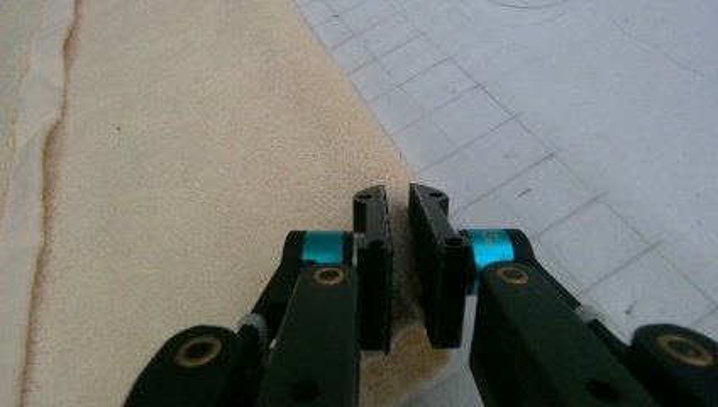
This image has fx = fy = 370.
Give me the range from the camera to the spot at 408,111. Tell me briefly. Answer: 139 mm.
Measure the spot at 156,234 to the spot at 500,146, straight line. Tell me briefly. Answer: Straight line: 122 mm.
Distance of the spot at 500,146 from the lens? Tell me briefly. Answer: The depth is 124 mm.
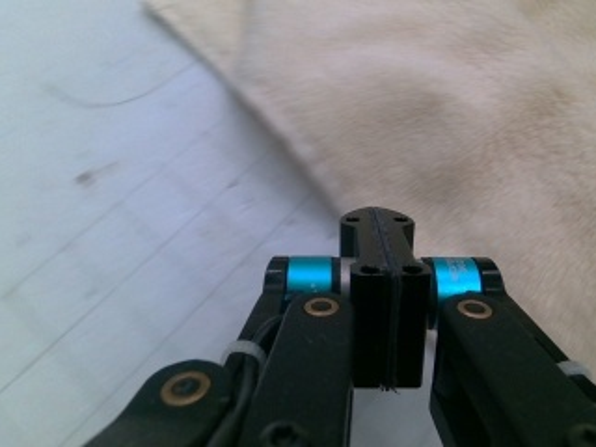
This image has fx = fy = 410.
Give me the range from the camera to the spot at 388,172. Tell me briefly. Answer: 141 mm.
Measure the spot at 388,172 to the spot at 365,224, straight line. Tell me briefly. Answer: Straight line: 51 mm.
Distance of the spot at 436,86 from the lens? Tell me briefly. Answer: The depth is 158 mm.
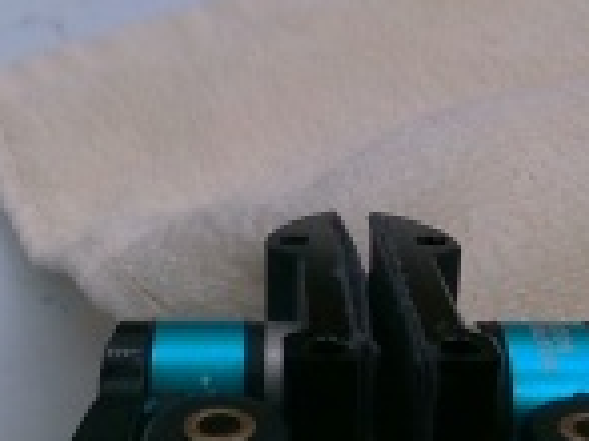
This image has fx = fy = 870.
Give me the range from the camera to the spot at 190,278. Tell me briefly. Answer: 172 mm.
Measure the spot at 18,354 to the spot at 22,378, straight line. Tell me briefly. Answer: Straight line: 6 mm.
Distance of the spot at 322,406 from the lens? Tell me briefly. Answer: The depth is 81 mm.
